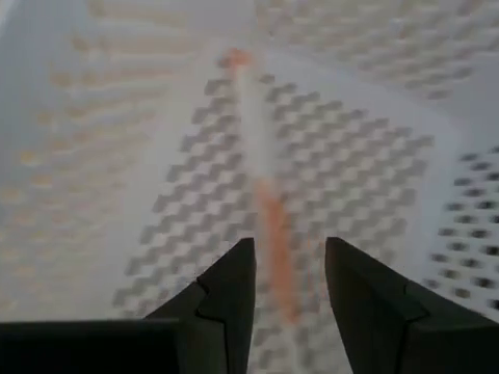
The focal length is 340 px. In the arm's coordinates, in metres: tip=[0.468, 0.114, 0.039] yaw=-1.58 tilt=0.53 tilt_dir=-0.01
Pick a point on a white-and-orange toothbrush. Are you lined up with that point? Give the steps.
White-and-orange toothbrush: at (269, 214)
Spot straight below the gripper: (281, 249)
Error right in the image ≈ -0.005 m
Error up in the image ≈ 0.014 m
Image right, in the arm's axes = (cos(yaw), sin(yaw)) = (cos(-1.58), sin(-1.58)) = (-0.009, -1.000)
Image up, in the arm's axes = (-sin(yaw), cos(yaw)) = (1.000, -0.009)
Move = error right * image right + error up * image up = -0.005 * (-0.009, -1.000) + 0.014 * (1.000, -0.009) = (0.014, 0.005) m
New position = tip + move = (0.468, 0.114) + (0.014, 0.005) = (0.482, 0.119) m
Length of the move = sqrt(0.014^2 + 0.005^2) = 0.015 m
Lined up (within 0.02 m)? 0.015 < 0.02, so yes
